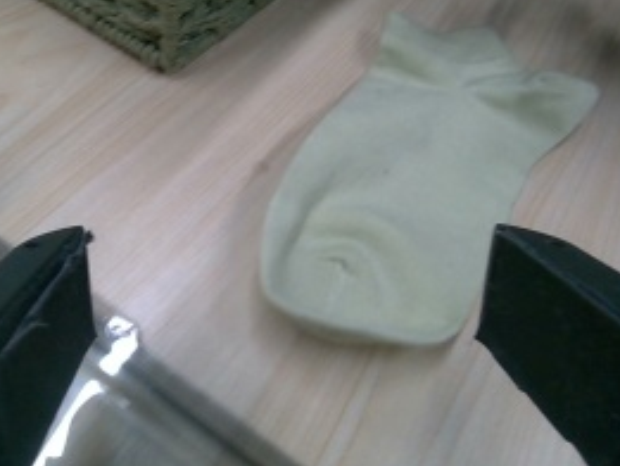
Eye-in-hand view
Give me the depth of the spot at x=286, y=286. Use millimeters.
around 153 millimeters
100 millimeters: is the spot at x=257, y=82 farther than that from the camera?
yes
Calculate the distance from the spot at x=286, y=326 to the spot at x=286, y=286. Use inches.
around 0.5 inches
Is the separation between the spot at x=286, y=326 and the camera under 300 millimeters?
yes
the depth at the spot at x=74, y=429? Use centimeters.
around 11.8 centimeters
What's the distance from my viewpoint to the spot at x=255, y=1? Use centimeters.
around 21.9 centimeters
